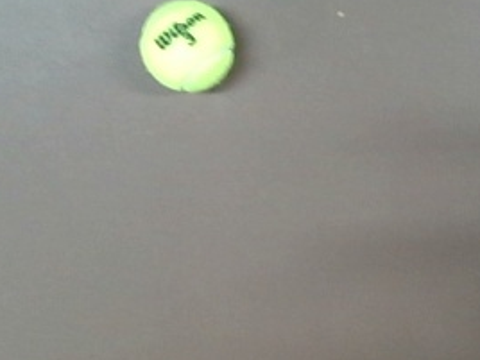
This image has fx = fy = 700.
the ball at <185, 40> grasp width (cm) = 6.8
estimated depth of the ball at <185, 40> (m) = 0.498
